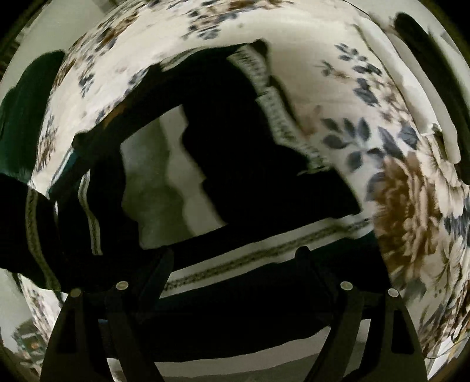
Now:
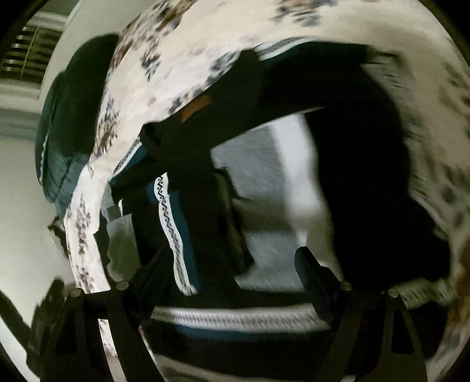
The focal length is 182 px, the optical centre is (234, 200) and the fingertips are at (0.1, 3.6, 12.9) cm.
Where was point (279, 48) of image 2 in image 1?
[178, 60]
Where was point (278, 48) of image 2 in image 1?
[177, 60]
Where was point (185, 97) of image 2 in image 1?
[108, 109]
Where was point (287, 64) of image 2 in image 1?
[181, 72]
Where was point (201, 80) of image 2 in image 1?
[120, 94]
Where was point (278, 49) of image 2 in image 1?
[177, 61]
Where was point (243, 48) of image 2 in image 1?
[152, 63]
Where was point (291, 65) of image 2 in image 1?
[185, 72]
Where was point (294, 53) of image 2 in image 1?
[186, 62]
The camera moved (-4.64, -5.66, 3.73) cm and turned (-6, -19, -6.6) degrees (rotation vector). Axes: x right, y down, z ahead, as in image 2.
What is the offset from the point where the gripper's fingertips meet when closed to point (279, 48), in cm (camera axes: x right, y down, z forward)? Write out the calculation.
Same point in image 1: (178, 60)
Lens distortion: too large to triangulate
Depth by eye ≈ 15.8 cm
Right of the camera ≈ 5.5 cm
Down from the camera ≈ -18.6 cm
From the fingertips = (right, down, depth) − fingertips = (5.5, -18.6, 15.8) − (0.1, 3.6, 12.9) = (5.4, -22.2, 2.9) cm
Between the fingers? no
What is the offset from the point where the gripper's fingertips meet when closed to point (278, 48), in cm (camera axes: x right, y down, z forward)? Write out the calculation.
Same point in image 1: (177, 60)
Lens distortion: too large to triangulate
Depth by eye ≈ 15.8 cm
Right of the camera ≈ 5.4 cm
Down from the camera ≈ -18.5 cm
From the fingertips = (right, down, depth) − fingertips = (5.4, -18.5, 15.8) − (0.1, 3.6, 12.9) = (5.3, -22.1, 2.9) cm
Between the fingers? no
